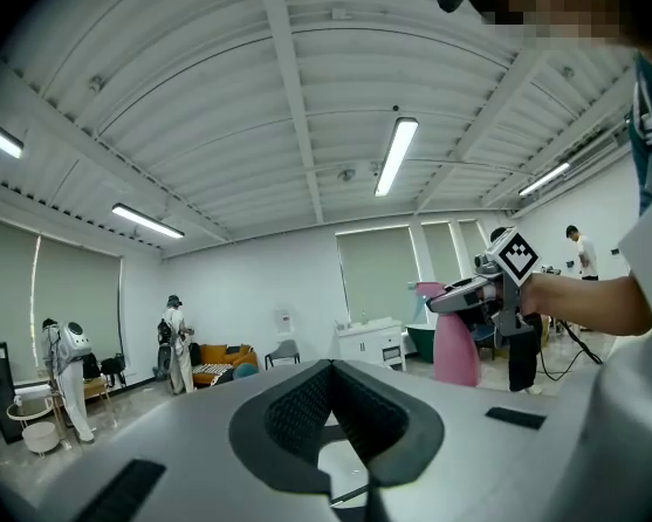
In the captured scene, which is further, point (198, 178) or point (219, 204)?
point (219, 204)

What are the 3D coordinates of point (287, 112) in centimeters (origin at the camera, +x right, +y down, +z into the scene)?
(-38.5, -141.7, 141.4)

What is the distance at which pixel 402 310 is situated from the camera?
333.6 centimetres

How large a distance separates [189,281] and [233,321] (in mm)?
1537

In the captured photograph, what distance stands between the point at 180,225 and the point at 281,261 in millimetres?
2154

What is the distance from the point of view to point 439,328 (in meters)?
0.246

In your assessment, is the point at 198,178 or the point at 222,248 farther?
the point at 222,248

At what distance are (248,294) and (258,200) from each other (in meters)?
1.879

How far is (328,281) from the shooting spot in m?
3.467

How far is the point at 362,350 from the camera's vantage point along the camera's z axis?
2642 mm

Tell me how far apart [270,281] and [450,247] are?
4.075 m

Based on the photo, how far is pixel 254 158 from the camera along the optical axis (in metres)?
1.914

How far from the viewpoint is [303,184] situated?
2559mm

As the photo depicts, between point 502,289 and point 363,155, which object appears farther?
point 363,155

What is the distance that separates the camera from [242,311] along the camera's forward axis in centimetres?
340.4

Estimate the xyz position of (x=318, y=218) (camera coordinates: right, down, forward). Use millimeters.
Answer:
(-134, -796, 3245)

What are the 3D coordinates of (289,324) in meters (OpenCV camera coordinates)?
(-0.696, 1.200, 3.181)

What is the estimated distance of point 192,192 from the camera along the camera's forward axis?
85.70 inches

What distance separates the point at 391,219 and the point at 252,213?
2.869 m

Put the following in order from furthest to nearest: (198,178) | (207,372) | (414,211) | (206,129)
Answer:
(414,211), (207,372), (198,178), (206,129)

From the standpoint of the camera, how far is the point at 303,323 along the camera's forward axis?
10.833 ft

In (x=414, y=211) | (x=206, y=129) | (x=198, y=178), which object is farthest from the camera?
(x=414, y=211)

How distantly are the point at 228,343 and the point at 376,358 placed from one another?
2.983 metres
